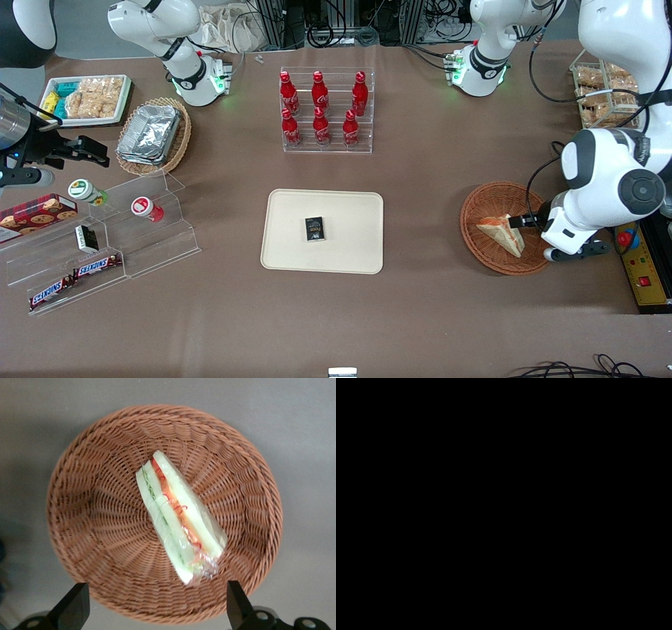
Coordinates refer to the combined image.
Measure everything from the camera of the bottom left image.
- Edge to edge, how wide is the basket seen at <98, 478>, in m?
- 0.289 meters
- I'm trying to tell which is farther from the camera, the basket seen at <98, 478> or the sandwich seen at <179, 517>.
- the basket
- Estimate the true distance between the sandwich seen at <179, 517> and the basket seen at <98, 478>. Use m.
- 0.145 meters
